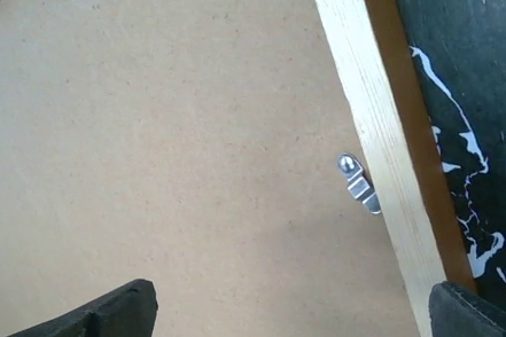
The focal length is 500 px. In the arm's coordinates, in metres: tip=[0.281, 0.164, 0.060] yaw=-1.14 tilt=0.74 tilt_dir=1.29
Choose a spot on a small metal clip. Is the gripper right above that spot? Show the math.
Small metal clip: at (357, 182)
Going straight down, the gripper lands at: (356, 245)
Offset right in the image ≈ 0.000 m
Offset up in the image ≈ 0.024 m
Image right, in the arm's axes = (cos(yaw), sin(yaw)) = (cos(-1.14), sin(-1.14)) = (0.418, -0.909)
Image up, in the arm's axes = (-sin(yaw), cos(yaw)) = (0.909, 0.418)
Move = offset right × image right + offset up × image up = 0.000 × (0.418, -0.909) + 0.024 × (0.909, 0.418) = (0.022, 0.010) m
Goal = tip + move = (0.281, 0.164) + (0.022, 0.010) = (0.303, 0.174) m
Distance to move = √(0.022² + 0.010²) = 0.024 m
Lined up (within 0.02 m)? 0.024 ≥ 0.02, so no
